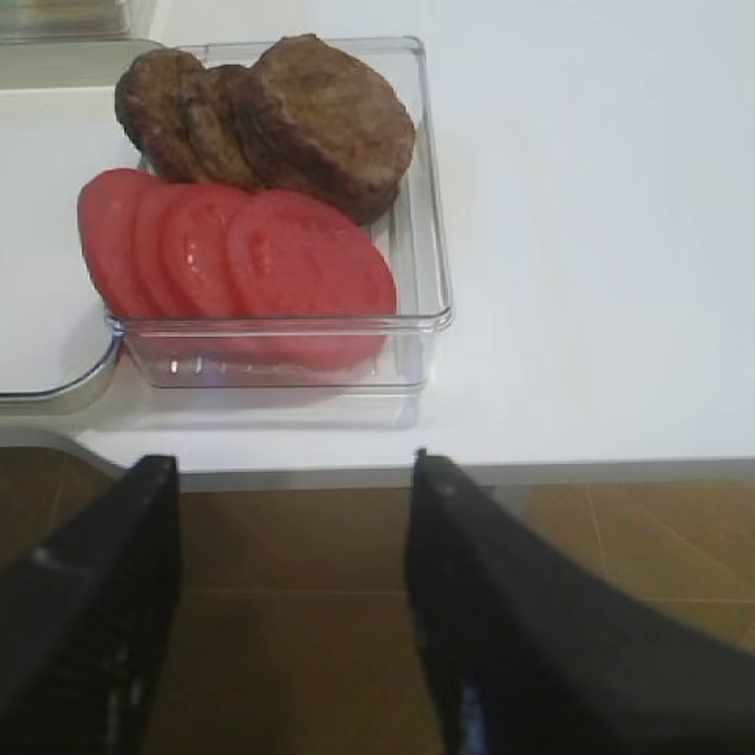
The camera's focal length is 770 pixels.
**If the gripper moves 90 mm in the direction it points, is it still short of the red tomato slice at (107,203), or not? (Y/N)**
Y

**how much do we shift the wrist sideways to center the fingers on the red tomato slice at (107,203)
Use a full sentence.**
In the left-right direction, the red tomato slice at (107,203) is displaced from the claw by 72 mm left.

